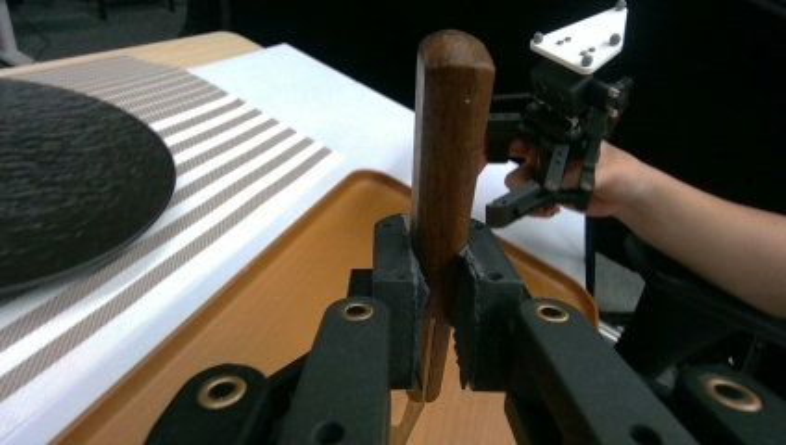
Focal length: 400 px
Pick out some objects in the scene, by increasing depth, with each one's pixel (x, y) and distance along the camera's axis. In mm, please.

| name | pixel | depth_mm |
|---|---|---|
| brown tray | [269, 316] | 260 |
| black round plate | [82, 177] | 283 |
| striped placemat | [236, 164] | 366 |

